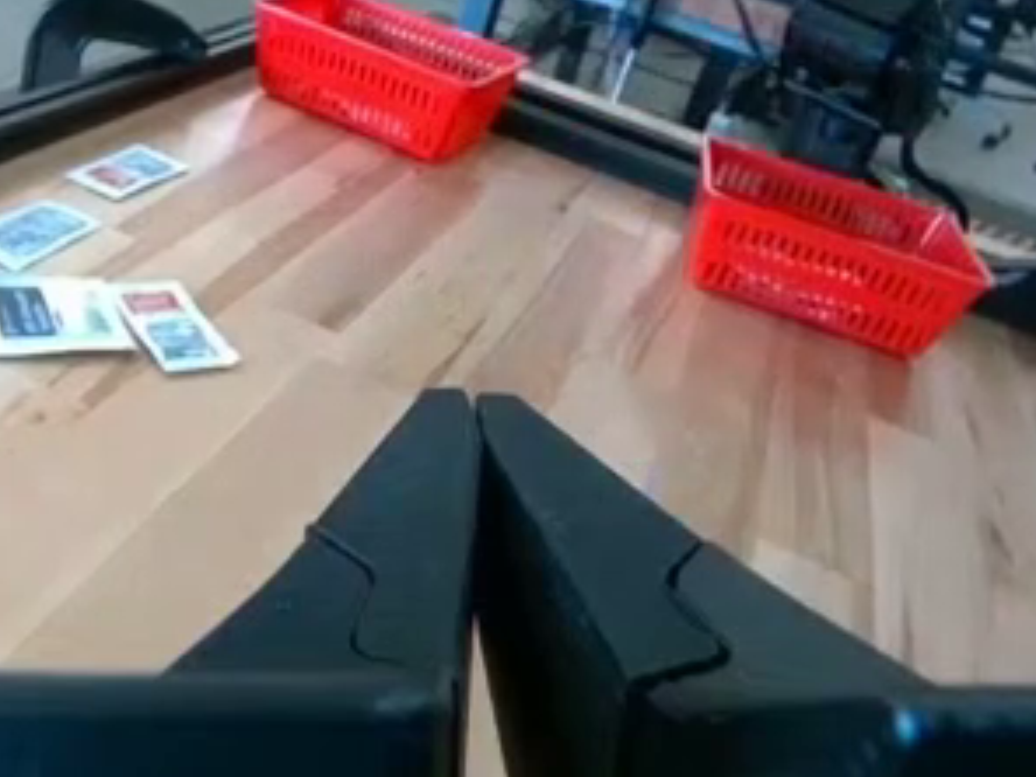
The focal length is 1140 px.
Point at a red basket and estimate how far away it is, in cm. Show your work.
Position in the image: (838, 253)
Edges: (697, 208), (973, 300)
Apparent size = √((973 - 697)² + (300 - 208)²) = 291 px
Real size ≈ 14.4 cm
Depth = focal length · real size / apparent size = 1140 · 14.4 / 291 = 56.4 cm
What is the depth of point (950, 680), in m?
0.359
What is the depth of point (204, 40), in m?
0.693
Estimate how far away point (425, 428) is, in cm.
9.5
